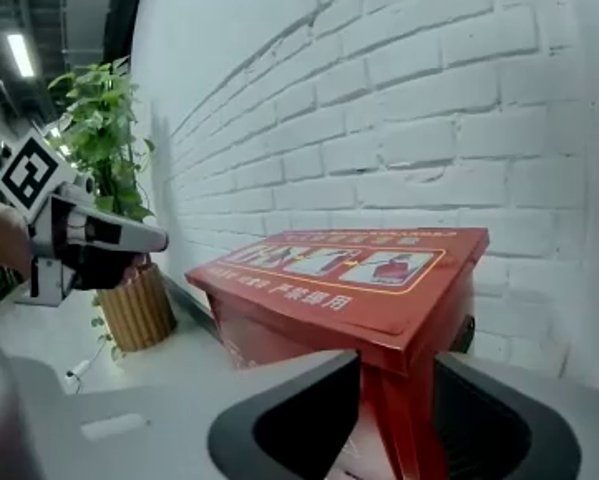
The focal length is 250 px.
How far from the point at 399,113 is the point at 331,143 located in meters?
0.140

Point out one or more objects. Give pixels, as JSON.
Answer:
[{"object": "red box", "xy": [340, 274]}]

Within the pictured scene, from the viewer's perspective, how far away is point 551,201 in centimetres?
17.8

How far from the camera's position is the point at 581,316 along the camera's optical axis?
164 mm

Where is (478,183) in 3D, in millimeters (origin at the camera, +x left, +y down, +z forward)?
(-210, -70, 242)

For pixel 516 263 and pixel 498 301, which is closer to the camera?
pixel 516 263

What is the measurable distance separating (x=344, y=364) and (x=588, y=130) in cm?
31.2

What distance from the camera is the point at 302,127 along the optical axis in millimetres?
464

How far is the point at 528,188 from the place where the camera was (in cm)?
19.6

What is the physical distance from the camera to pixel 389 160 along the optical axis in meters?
0.337

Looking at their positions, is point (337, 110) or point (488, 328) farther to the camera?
point (337, 110)

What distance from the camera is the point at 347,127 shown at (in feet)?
1.253

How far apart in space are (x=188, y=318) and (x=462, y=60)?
1.878 meters

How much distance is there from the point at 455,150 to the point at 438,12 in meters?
0.191

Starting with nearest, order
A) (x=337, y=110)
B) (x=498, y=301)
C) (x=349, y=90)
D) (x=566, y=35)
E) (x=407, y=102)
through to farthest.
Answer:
(x=566, y=35) → (x=498, y=301) → (x=407, y=102) → (x=349, y=90) → (x=337, y=110)

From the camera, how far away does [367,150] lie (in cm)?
36.3

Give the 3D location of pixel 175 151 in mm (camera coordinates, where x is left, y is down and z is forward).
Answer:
(600, -396, 1180)

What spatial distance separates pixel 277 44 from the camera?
0.471m
